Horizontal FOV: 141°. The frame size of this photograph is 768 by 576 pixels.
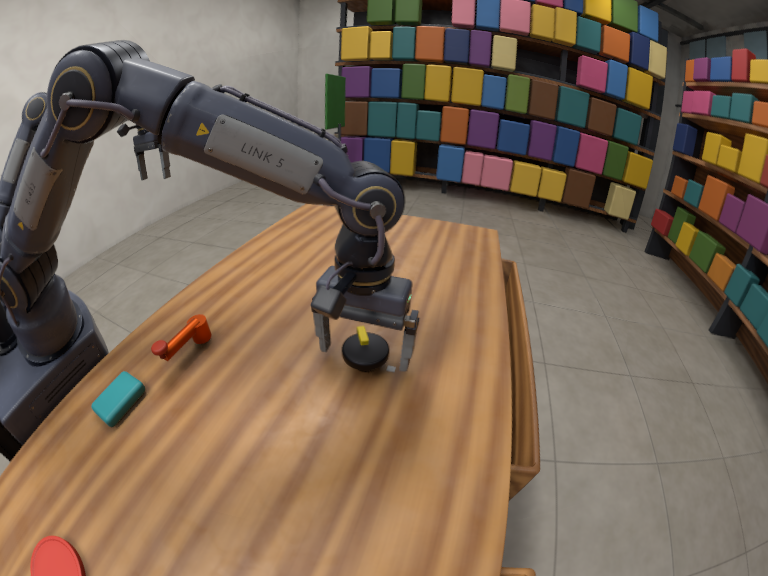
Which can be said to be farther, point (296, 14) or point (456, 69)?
point (296, 14)

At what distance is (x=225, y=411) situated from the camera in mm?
357

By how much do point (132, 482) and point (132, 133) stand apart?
394.3 centimetres

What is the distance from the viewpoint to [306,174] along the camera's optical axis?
0.835ft

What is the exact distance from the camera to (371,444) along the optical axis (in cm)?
33.9

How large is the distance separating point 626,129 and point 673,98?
3.045 meters

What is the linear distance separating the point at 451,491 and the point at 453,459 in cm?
4.2

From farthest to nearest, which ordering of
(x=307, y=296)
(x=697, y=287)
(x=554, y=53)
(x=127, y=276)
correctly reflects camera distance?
(x=554, y=53), (x=697, y=287), (x=127, y=276), (x=307, y=296)

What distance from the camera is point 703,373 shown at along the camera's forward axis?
1308 mm

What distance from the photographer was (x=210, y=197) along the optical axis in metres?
3.921

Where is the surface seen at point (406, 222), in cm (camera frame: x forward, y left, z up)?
(94.0, -6.9, 20.1)

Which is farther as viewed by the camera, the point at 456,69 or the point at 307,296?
the point at 456,69

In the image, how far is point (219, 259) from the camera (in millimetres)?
2345

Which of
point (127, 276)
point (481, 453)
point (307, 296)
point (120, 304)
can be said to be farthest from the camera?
point (127, 276)

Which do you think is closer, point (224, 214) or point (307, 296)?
point (307, 296)

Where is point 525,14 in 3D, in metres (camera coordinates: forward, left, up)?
(2.375, -1.653, 3.195)

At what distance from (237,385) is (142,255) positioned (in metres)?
2.970

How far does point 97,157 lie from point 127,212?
2.583 feet

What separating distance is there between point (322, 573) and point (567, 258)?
3.093 metres

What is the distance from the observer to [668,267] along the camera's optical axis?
2.716 metres

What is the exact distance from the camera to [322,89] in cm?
532.4

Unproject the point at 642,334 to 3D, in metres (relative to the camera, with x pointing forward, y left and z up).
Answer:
(1.692, -1.866, -0.336)

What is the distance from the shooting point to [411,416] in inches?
14.78
